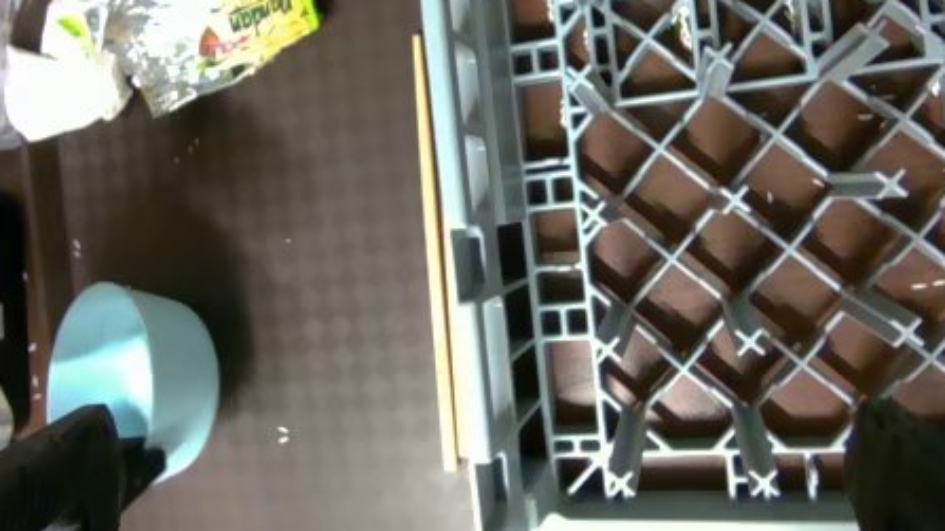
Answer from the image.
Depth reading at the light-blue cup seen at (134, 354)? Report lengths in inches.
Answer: 15.0 inches
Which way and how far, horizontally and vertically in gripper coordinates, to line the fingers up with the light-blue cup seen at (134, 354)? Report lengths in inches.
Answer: left by 8.1 inches / down by 6.3 inches
